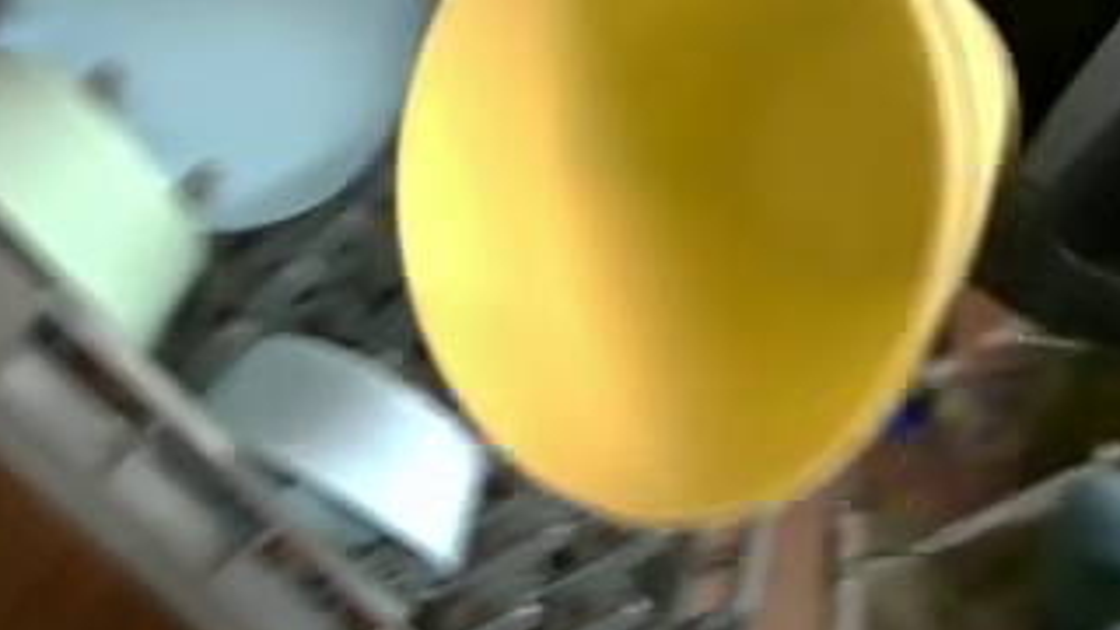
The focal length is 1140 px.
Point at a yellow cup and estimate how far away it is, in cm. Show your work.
Pixel: (712, 106)
Edge pixels: (425, 40), (939, 311)
Apparent size = sqrt((939 - 425)^2 + (311 - 40)^2) = 581 px
Actual size ≈ 6.8 cm
Depth = focal length * actual size / apparent size = 1140 * 6.8 / 581 = 13.3 cm
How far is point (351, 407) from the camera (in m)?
0.38
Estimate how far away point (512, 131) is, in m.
0.15
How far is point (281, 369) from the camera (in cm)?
38.7
